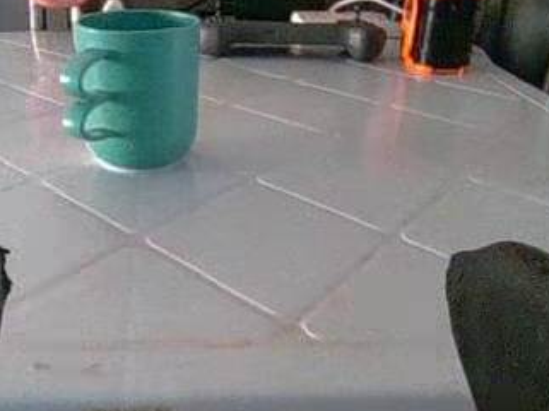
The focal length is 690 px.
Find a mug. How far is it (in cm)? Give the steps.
Position in the image: (137, 86)
Edges: (62, 85), (199, 85)
Size in pixels = 199 - 62 = 137 px
Physical size ≈ 8.8 cm
Distance from the camera = focal length * physical size / size in pixels = 690 * 8.8 / 137 = 44.3 cm
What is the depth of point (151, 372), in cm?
27.0
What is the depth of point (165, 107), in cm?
43.8
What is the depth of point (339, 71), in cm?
70.8
